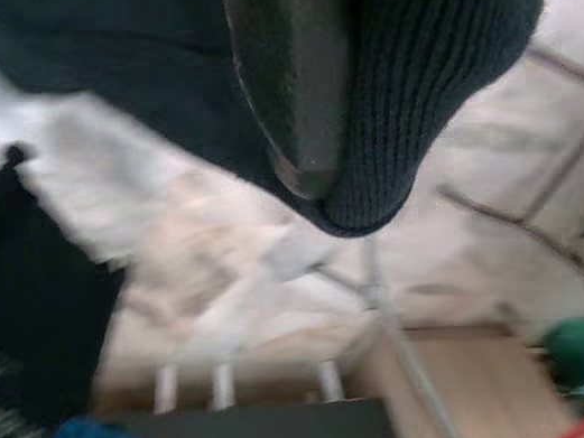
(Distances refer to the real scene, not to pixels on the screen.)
The Euclidean distance from the spot at (x=205, y=267) to the spot at (x=248, y=232) measures 16.9 cm.
The Euclidean distance from the spot at (x=201, y=198) to the spot at (x=519, y=21) measures 103.3 cm.
The Euclidean distance from the spot at (x=448, y=437) to the spot at (x=459, y=27) measures 85.8 cm.
The distance between the lens and the spot at (x=248, y=232) is 117.9 cm.
From where the picture was taken, the spot at (x=205, y=267) is about 124.1 cm away.
